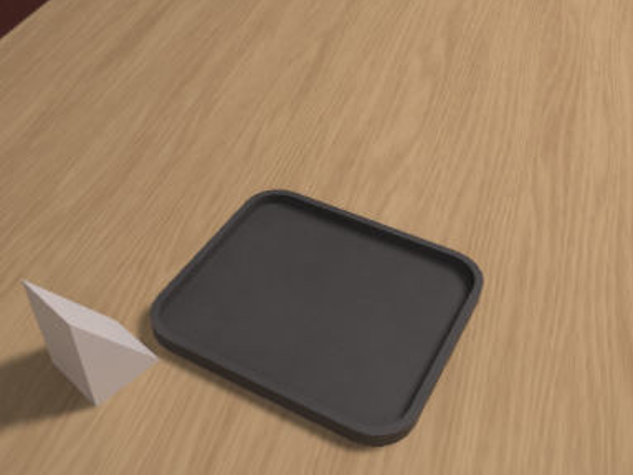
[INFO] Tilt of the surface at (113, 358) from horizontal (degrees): 90°
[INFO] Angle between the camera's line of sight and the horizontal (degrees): 43°
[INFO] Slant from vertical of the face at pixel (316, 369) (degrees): 90°
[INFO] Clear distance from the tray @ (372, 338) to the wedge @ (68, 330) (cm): 0.7 centimeters
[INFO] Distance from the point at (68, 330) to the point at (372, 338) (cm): 18.4 centimeters
